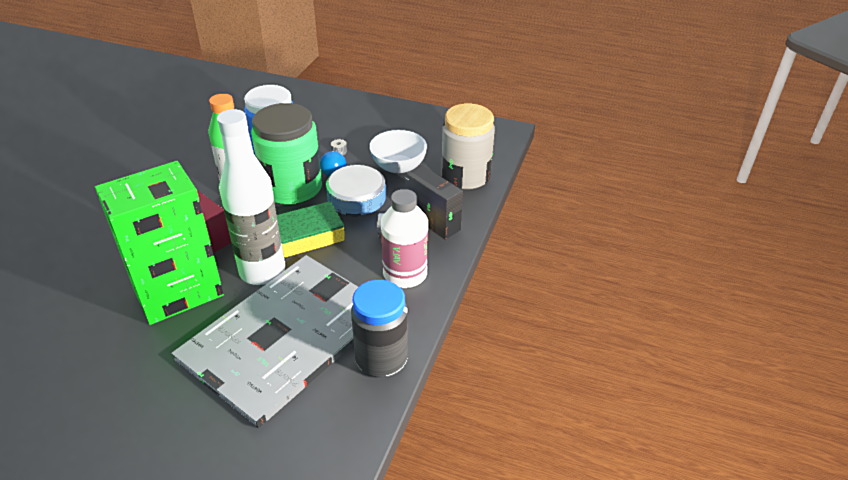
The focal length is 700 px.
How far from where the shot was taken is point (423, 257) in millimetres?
877

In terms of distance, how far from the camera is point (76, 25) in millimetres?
2882

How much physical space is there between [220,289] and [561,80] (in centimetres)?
197.1

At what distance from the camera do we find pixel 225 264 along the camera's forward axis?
0.923m

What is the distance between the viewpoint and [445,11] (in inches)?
118.76

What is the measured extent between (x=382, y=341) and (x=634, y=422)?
920mm

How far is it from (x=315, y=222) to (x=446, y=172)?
0.719ft

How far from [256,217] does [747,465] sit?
1128 mm

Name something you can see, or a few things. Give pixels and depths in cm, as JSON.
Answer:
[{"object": "box", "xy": [162, 240], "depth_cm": 78.3}, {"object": "book", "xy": [274, 340], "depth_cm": 81.1}]

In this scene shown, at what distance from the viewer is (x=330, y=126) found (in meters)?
1.177

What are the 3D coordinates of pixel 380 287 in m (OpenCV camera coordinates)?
(-0.047, 0.051, 0.750)

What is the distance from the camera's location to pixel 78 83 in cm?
127.9

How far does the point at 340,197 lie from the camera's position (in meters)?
0.980

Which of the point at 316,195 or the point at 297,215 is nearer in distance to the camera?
the point at 297,215

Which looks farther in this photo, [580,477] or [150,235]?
[580,477]

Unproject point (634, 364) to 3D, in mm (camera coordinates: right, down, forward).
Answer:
(479, 283, 1586)

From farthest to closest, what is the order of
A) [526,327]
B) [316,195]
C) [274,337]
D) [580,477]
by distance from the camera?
1. [526,327]
2. [580,477]
3. [316,195]
4. [274,337]

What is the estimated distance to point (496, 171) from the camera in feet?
3.559
